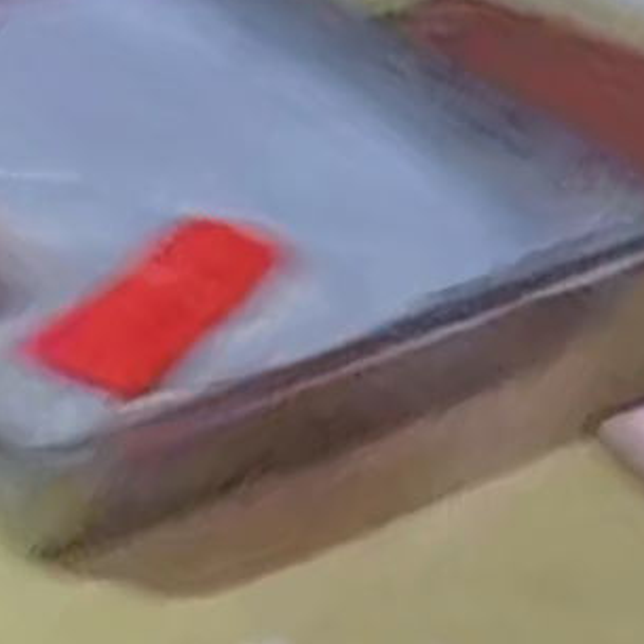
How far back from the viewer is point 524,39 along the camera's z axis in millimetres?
1031

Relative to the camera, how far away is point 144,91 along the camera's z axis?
0.820 metres

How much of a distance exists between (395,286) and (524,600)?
193mm

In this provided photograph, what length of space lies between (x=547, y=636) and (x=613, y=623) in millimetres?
25

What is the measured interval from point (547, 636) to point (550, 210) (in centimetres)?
21.7

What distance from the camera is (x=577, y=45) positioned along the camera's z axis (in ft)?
3.343

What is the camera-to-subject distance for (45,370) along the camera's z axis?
641 millimetres

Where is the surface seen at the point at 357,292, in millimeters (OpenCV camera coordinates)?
(16, -13, 746)

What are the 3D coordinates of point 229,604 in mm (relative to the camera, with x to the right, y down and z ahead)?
(-33, 100, 569)

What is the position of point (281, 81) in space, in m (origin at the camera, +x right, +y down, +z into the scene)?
(-0.021, -0.120, 0.827)

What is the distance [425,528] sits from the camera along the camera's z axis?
613 millimetres

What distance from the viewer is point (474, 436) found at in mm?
719

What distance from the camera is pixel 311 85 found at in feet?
2.714

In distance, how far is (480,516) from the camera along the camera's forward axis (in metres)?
0.626

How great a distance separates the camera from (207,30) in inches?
34.30
